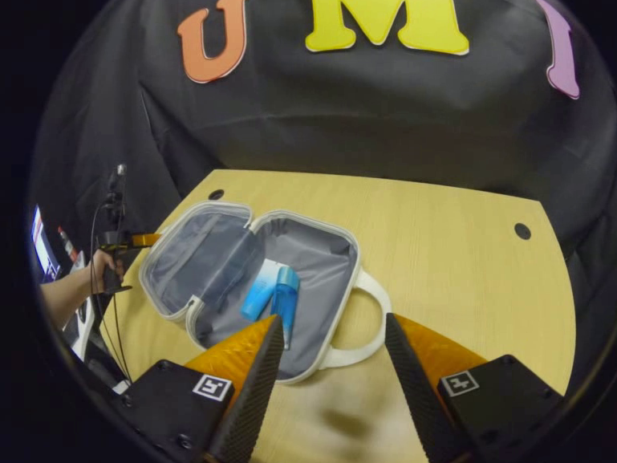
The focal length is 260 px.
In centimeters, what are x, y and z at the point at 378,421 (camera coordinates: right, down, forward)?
(9.2, 30.8, 26.9)

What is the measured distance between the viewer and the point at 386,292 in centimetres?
42.3

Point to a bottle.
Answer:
[286,304]

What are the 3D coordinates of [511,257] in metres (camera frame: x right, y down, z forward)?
(0.413, 0.059, 0.420)

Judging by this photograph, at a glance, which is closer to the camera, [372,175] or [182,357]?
[182,357]

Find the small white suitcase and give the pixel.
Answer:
(344, 261)

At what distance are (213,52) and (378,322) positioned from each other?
888mm

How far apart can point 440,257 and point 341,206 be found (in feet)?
0.908

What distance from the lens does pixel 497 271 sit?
40.9 cm

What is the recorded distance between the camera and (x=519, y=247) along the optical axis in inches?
16.92

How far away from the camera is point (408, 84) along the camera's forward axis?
1.618 feet

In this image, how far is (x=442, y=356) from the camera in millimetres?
91

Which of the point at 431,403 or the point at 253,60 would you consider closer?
the point at 431,403

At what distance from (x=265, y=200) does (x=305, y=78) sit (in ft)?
1.273

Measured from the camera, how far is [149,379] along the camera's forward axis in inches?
2.72

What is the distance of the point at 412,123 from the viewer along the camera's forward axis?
0.568 meters

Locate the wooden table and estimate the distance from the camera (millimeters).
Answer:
[460,257], 455 millimeters

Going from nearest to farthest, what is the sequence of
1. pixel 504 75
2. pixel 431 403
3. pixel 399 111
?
pixel 431 403
pixel 504 75
pixel 399 111

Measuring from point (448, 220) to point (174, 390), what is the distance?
601mm

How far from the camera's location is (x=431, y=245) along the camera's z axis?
494 millimetres
